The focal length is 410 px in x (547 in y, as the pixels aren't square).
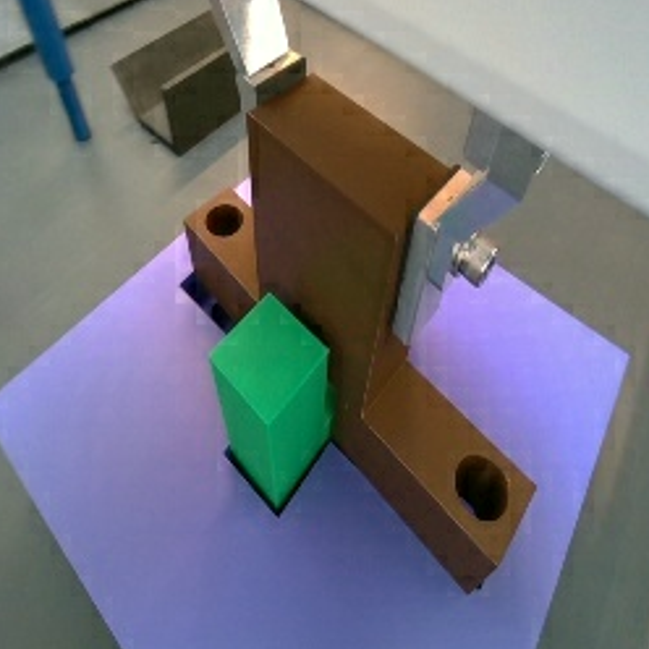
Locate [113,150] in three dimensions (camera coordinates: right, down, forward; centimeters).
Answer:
(-19.2, -11.9, 36.7)

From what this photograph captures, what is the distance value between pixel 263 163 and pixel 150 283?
11.3cm

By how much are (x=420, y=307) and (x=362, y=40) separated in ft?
1.41

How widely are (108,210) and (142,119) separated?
0.296 feet

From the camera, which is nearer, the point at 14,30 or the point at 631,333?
the point at 631,333

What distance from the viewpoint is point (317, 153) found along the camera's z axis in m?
0.13

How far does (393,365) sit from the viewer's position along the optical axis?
6.73 inches

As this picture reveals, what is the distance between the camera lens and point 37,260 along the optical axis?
11.83 inches

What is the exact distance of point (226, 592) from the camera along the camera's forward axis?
0.15 metres

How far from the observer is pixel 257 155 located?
14.3 centimetres

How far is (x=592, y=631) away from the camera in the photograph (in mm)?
202

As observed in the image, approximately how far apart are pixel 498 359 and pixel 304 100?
0.14 metres

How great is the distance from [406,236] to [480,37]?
5.5 centimetres

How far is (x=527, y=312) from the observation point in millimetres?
227

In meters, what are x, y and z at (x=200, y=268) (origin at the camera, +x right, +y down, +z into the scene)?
(-0.069, -0.023, 0.224)

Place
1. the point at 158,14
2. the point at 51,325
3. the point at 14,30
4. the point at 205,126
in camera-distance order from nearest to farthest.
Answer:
1. the point at 51,325
2. the point at 205,126
3. the point at 14,30
4. the point at 158,14

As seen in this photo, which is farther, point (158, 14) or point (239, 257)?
point (158, 14)

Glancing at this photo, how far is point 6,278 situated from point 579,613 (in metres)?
0.39

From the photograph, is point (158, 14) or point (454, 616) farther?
point (158, 14)

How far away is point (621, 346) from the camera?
0.29 metres

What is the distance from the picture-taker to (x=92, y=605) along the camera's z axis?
195 millimetres

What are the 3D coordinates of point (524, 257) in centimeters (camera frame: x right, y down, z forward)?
(15.6, -3.9, 32.3)

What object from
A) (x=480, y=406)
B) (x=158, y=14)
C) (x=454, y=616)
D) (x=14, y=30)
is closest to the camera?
(x=454, y=616)
